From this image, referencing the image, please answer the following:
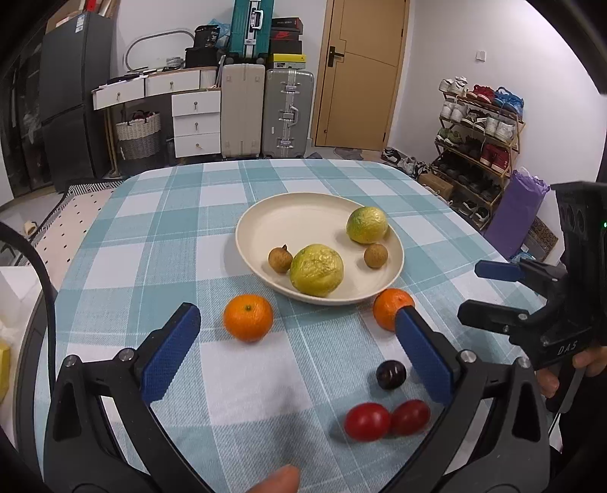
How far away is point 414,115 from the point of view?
2237 millimetres

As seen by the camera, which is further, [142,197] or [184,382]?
[142,197]

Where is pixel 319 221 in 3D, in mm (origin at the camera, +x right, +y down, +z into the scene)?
(38, -28, 393)

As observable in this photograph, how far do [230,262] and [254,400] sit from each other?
7.20 inches

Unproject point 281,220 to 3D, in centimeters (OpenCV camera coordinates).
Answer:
(-2.6, -2.8, 38.1)

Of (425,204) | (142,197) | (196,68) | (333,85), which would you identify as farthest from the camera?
(333,85)

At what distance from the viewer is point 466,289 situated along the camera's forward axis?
0.30m

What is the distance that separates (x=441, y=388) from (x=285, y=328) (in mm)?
195

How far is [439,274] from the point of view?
0.33m

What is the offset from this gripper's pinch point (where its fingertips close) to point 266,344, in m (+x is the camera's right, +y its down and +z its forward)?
(-0.031, 0.074, 0.088)

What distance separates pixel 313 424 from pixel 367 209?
0.29 meters

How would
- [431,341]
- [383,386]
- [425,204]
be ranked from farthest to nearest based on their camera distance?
1. [425,204]
2. [383,386]
3. [431,341]

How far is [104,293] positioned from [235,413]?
0.749 ft

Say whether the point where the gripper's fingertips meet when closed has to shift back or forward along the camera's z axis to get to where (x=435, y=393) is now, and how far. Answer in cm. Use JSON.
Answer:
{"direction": "back", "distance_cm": 7.0}

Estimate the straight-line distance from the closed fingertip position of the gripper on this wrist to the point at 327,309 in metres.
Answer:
0.15

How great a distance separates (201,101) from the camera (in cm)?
151.5

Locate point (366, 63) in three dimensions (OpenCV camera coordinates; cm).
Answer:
(77.6, -195.6, 198.6)

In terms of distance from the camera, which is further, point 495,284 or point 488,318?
point 495,284

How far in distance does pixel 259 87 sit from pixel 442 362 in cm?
196.6

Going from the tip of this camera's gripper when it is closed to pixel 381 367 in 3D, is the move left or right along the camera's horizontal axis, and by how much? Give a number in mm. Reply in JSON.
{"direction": "right", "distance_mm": 80}

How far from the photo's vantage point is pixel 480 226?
4.920 ft

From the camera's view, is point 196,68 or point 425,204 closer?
point 425,204

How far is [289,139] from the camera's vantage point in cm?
184.8

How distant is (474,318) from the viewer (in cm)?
17.3

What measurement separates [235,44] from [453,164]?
219.3 cm

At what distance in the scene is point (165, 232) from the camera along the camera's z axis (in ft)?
1.11

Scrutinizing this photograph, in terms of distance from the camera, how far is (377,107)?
238.4cm
